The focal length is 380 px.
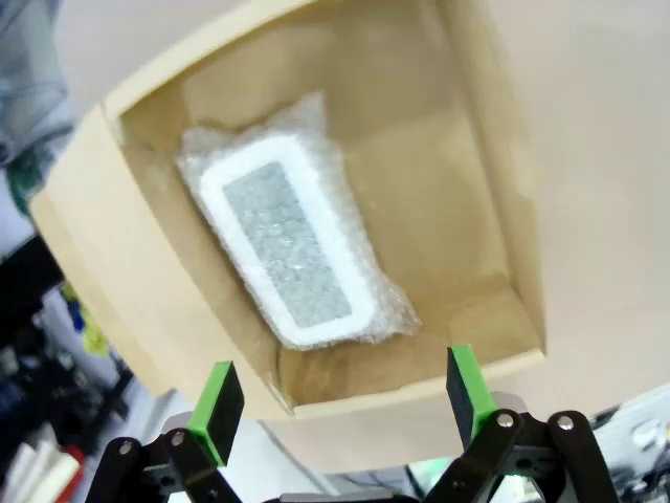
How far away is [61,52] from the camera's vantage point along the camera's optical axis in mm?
233

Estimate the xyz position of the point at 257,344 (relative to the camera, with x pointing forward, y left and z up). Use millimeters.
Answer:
(253, 55, -59)

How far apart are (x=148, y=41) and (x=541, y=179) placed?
0.999ft

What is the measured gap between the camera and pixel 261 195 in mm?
212

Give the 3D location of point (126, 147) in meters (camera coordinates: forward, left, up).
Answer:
(0.183, 0.117, 0.061)

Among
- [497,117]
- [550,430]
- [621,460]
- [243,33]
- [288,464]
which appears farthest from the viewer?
[288,464]

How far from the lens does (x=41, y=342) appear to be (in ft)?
5.78

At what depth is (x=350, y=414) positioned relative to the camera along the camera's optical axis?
0.38 m

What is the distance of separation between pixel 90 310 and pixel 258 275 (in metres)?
0.20

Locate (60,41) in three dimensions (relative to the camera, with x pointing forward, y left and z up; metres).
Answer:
(0.228, 0.241, 0.188)

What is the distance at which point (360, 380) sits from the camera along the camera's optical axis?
0.25 meters

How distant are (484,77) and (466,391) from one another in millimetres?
149

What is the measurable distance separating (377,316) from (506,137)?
0.446ft

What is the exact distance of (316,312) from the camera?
9.64 inches

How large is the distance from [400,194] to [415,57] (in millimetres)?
94

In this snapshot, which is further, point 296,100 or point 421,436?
point 421,436

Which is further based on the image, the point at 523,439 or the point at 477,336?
the point at 477,336

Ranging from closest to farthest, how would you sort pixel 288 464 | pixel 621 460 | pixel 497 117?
pixel 497 117 < pixel 621 460 < pixel 288 464

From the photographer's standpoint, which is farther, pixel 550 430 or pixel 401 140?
pixel 401 140

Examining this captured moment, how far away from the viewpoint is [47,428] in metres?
0.90

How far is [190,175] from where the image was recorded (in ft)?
0.70

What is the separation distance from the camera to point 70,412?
5.734 ft

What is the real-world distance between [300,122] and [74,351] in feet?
7.23
